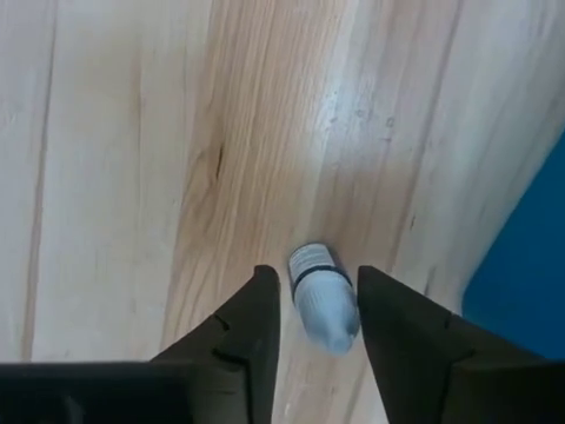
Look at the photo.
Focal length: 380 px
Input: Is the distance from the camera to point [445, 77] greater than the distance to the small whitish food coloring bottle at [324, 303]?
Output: yes
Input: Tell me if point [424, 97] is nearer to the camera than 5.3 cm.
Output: no
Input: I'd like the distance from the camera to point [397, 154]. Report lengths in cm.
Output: about 13.1 cm
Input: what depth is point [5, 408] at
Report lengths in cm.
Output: about 3.6 cm
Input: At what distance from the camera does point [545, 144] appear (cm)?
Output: about 13.4 cm
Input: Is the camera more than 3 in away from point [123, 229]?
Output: yes
